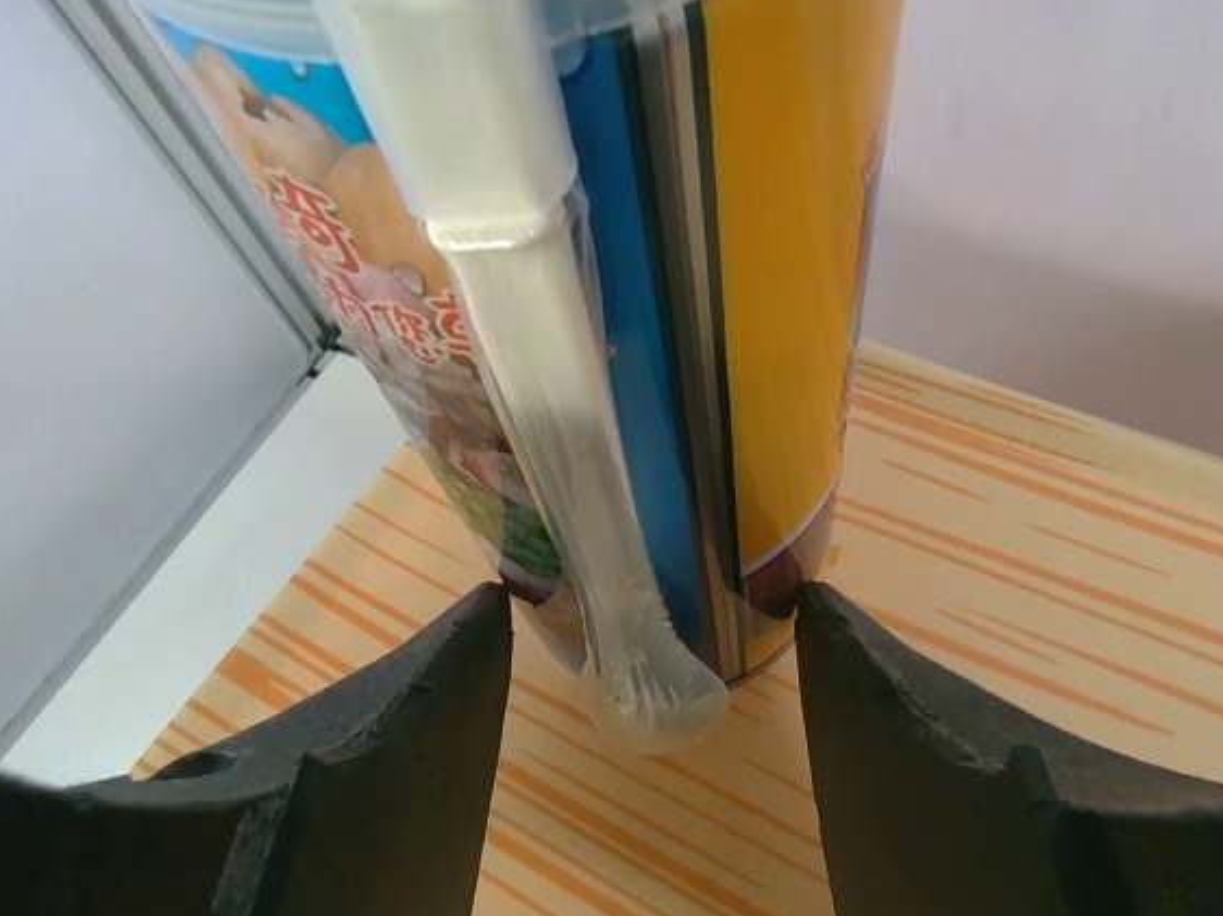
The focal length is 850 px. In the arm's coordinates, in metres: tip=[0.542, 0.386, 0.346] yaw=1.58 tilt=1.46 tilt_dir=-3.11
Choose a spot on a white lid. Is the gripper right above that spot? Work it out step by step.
White lid: pixel (255, 16)
Going straight down, the gripper lands at: (668, 646)
Error right in the image ~ -0.009 m
Error up in the image ~ -0.007 m, after correcting for the viewing angle (in raw pixels, the point is above the landing spot)
Image right, in the arm's axes = (cos(yaw), sin(yaw)) = (cos(1.58), sin(1.58)) = (-0.009, 1.000)
Image up, in the arm's axes = (-sin(yaw), cos(yaw)) = (-1.000, -0.009)
Move = error right * image right + error up * image up = -0.009 * (-0.009, 1.000) + (-0.007) * (-1.000, -0.009) = (0.007, -0.009) m
Goal = tip + move = (0.542, 0.386) + (0.007, -0.009) = (0.549, 0.377) m
Distance to move = sqrt(0.007**2 + (-0.009)**2) = 0.011 m
Lined up (within 0.02 m)? 0.011 < 0.02, so yes
